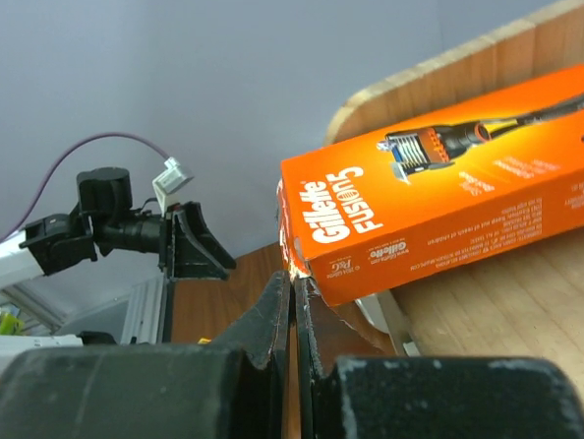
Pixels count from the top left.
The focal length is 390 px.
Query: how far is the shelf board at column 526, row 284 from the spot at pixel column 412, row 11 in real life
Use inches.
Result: 25.9
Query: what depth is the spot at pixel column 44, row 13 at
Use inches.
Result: 23.7
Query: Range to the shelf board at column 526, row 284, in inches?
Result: 6.1
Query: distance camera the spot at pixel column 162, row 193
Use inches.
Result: 21.7
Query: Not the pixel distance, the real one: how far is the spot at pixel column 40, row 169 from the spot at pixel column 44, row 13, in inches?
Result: 11.1
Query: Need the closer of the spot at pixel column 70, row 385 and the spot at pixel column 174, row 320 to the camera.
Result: spot at pixel column 70, row 385
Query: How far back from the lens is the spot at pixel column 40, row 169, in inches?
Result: 29.3
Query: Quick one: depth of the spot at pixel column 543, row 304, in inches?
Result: 5.8
